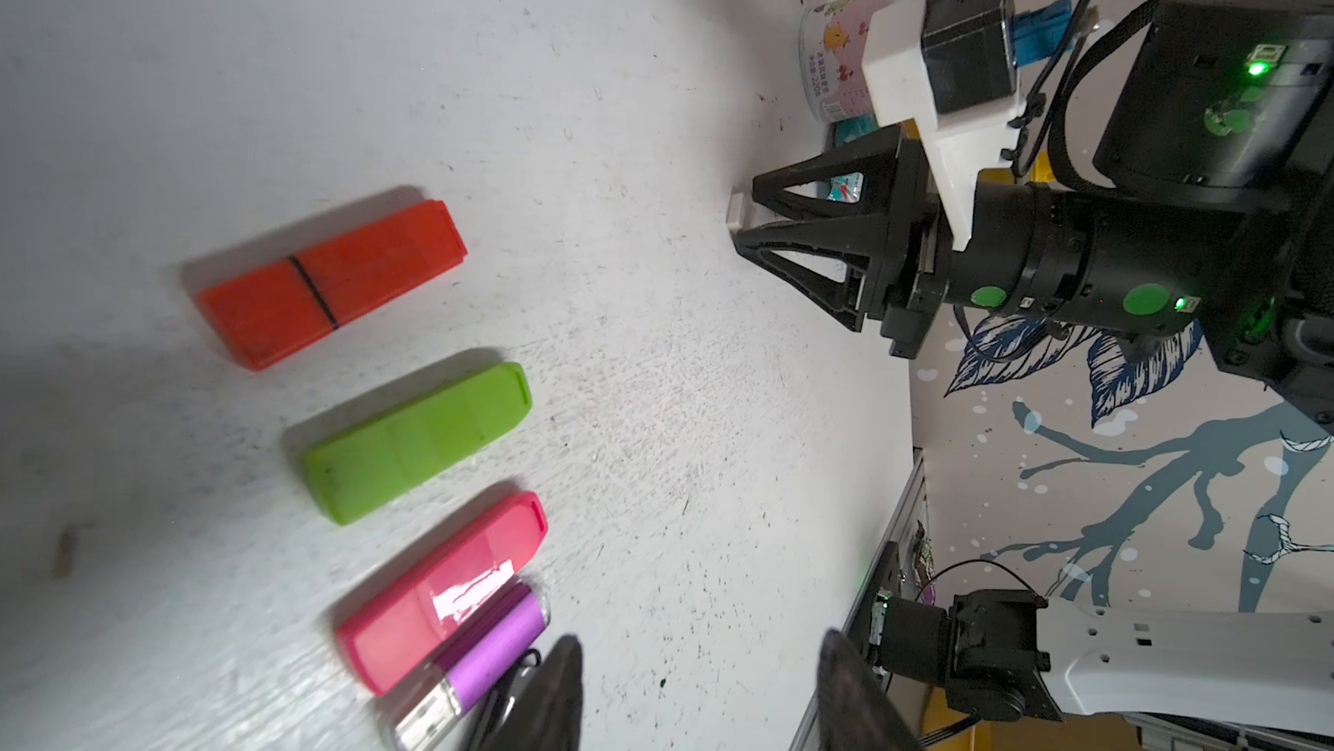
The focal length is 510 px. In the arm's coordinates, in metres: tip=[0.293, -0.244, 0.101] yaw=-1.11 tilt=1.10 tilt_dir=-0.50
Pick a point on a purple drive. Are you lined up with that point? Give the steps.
Purple drive: at (497, 647)
Going straight down, the gripper lands at: (453, 577)
Error right in the image ≈ 0.015 m
Error up in the image ≈ -0.023 m
Image right, in the arm's axes = (cos(yaw), sin(yaw)) = (cos(-1.11), sin(-1.11)) = (0.445, -0.896)
Image up, in the arm's axes = (-sin(yaw), cos(yaw)) = (0.896, 0.445)
Move = error right · image right + error up · image up = 0.015 · (0.445, -0.896) + (-0.023) · (0.896, 0.445) = (-0.014, -0.024) m
Goal = tip + move = (0.293, -0.244) + (-0.014, -0.024) = (0.279, -0.268) m
Length of the move = √((-0.014)² + (-0.024)²) = 0.028 m
Lined up (within 0.02 m)? 0.028 ≥ 0.02, so no
